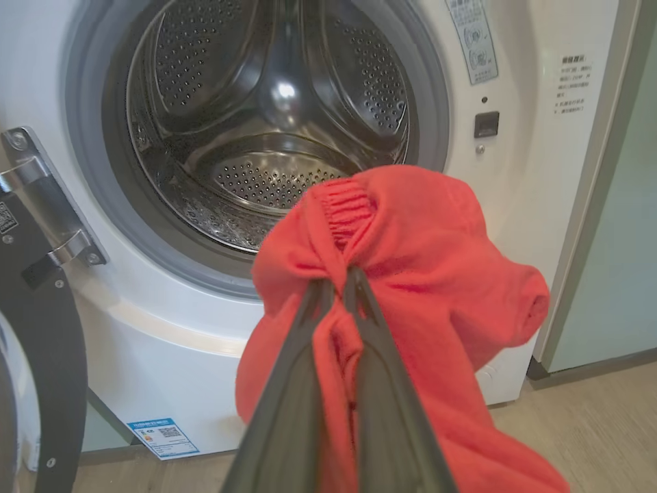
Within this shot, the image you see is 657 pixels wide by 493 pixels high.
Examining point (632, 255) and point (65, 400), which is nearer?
point (65, 400)

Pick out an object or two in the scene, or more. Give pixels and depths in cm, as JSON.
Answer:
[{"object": "washing machine door", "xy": [49, 342], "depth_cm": 29.5}]

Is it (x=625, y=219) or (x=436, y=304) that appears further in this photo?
(x=625, y=219)

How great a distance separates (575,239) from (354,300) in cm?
39.6

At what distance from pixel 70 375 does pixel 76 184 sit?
17.3 centimetres

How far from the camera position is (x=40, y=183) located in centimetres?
30.3

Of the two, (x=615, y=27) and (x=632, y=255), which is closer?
(x=615, y=27)

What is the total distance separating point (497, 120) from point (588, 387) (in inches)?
21.13

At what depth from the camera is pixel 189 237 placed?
1.296 feet

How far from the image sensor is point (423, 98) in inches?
11.16

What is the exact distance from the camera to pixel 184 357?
16.61 inches

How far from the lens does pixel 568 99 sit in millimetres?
271

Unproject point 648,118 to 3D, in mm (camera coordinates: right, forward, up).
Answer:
(306, 291, 123)

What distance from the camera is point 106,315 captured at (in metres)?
0.379

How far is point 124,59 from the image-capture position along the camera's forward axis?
0.882 ft

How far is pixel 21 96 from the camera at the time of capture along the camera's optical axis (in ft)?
0.876

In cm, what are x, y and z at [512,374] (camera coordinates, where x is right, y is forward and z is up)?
(27.7, 49.5, -19.3)

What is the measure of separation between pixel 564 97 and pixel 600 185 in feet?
0.395
